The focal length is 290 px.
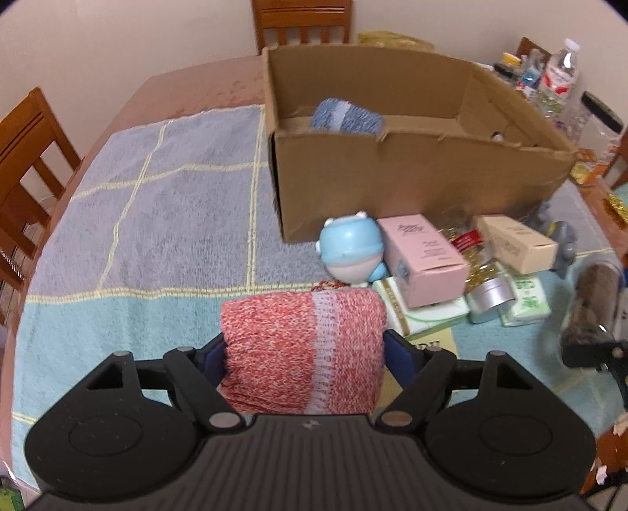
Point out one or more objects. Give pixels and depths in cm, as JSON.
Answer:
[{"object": "red yarn roll", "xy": [302, 350], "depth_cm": 12.7}]

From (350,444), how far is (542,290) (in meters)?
0.24

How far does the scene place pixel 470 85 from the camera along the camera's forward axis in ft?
1.02

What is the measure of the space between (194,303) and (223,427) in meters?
0.17

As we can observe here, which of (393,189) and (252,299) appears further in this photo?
(393,189)

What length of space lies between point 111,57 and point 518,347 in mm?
1527

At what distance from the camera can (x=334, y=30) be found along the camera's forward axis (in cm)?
87.9

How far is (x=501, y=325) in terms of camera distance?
20.0 centimetres

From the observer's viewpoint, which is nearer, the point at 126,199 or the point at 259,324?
the point at 259,324

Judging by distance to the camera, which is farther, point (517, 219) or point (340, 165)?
point (517, 219)

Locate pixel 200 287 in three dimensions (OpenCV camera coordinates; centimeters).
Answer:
(-8.7, 1.8, 21.9)

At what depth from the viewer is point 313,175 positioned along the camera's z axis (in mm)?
181

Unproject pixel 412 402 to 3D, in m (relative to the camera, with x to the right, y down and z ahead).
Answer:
(0.026, 0.036, 0.067)

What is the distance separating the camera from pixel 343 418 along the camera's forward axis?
0.198 feet

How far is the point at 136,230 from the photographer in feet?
0.82

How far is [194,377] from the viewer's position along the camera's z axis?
78mm

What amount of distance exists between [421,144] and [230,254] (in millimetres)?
168

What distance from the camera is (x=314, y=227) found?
0.23 meters
